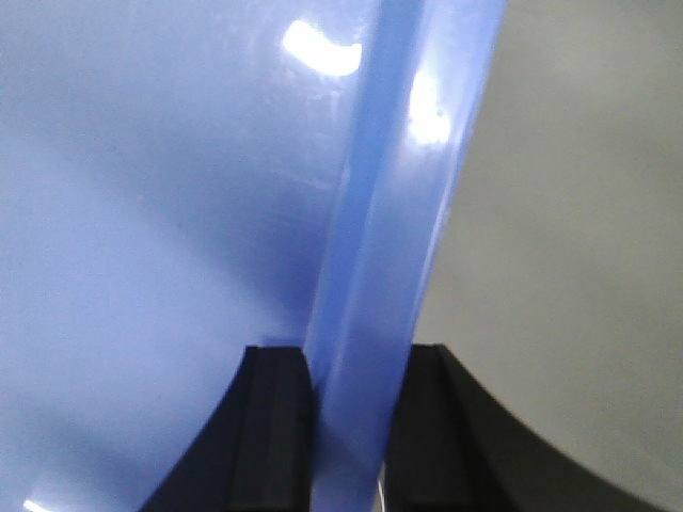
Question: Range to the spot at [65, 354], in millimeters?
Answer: About 152 mm

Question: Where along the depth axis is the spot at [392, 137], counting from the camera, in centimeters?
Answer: About 9.8 cm

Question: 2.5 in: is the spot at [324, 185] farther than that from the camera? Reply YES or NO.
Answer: YES

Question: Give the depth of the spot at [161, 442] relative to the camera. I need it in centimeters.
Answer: About 16.0 cm

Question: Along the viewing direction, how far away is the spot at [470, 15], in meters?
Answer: About 0.092 m

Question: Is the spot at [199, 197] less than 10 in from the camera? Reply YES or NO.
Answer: YES

